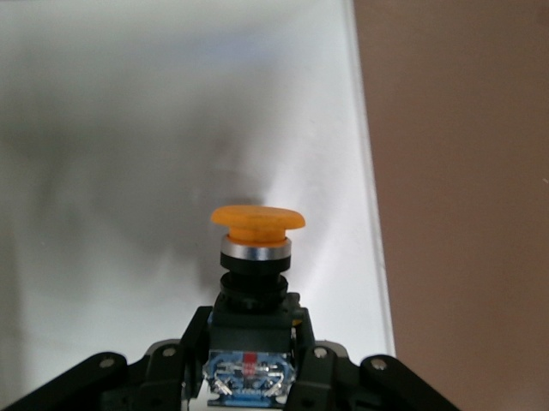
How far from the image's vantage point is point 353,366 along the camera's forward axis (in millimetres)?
115

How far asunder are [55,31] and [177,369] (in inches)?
7.29

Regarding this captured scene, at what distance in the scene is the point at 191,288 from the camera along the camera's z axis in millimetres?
193

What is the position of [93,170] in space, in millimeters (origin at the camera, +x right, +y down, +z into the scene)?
(-102, -20, 183)

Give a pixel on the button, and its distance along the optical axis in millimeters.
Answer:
[255,258], 139 millimeters

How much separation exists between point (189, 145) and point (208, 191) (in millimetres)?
29

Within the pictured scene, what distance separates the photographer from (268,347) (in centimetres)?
13.3

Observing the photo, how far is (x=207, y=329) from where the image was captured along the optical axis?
0.146 meters

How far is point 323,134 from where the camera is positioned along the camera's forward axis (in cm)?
19.9

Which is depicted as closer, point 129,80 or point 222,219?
point 222,219

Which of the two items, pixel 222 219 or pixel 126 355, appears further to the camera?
pixel 126 355

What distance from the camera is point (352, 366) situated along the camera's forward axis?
11.6cm

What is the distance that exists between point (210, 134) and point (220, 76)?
1.31 inches

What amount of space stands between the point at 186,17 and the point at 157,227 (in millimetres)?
120

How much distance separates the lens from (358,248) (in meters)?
0.206

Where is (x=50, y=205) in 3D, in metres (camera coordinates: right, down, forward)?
(-0.125, 0.000, 0.181)

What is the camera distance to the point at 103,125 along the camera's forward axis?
0.182 metres

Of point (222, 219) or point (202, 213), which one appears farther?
point (202, 213)
